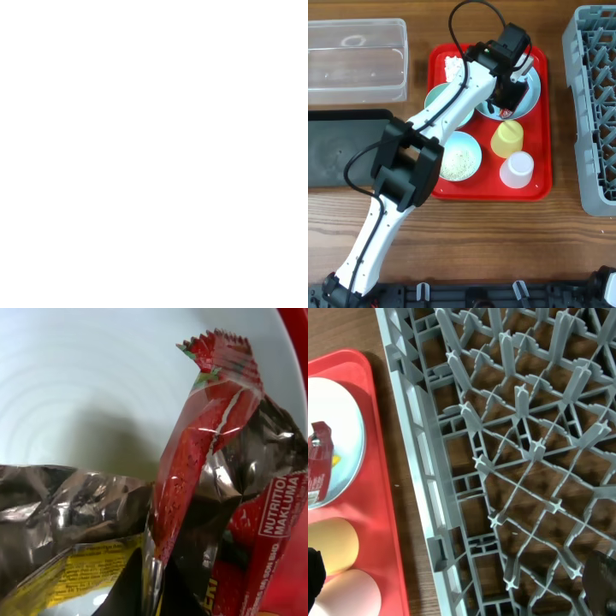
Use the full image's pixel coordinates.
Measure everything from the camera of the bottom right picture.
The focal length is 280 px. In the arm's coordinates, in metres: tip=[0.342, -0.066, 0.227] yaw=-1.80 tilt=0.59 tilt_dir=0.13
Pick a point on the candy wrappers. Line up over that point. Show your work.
Candy wrappers: at (311, 470)
Going straight down, the gripper lands at: (496, 517)
Offset right in the picture ≈ -0.216 m
Offset up in the picture ≈ 0.050 m
Picture right, in the arm's axes = (cos(yaw), sin(yaw)) = (cos(-1.80), sin(-1.80)) = (-0.227, -0.974)
Picture up, in the arm's axes = (-sin(yaw), cos(yaw)) = (0.974, -0.227)
Move = offset right × picture right + offset up × picture up = -0.216 × (-0.227, -0.974) + 0.050 × (0.974, -0.227) = (0.098, 0.199) m
New position = tip + move = (0.342, -0.066) + (0.098, 0.199) = (0.440, 0.133) m
Distance to move = √(0.098² + 0.199²) = 0.222 m
Lined up already (within 0.02 m)? 0.222 ≥ 0.02, so no
